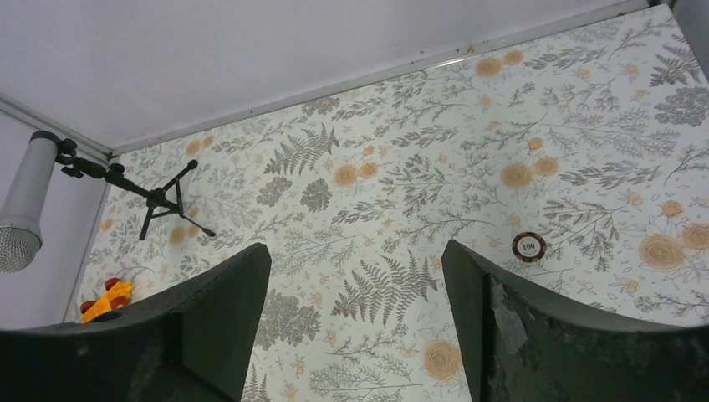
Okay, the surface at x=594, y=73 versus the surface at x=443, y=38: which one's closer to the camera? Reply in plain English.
Going with the surface at x=594, y=73.
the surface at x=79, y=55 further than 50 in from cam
No
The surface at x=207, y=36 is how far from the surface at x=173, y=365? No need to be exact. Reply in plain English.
roughly 26 in
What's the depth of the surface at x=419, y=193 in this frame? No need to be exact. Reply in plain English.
Somewhere near 21 in.
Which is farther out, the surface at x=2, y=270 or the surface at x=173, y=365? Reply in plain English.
The surface at x=2, y=270, by depth.
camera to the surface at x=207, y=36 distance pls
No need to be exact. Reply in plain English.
About 24 in from the camera.
